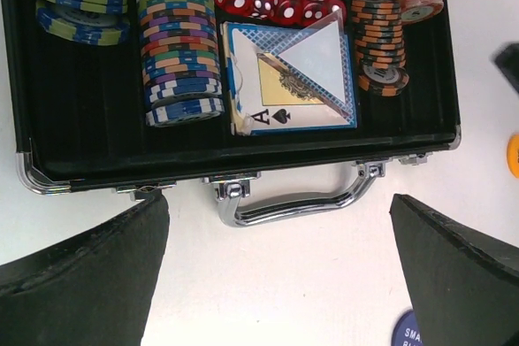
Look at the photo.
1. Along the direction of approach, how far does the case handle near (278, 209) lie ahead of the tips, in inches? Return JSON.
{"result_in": 2.1}
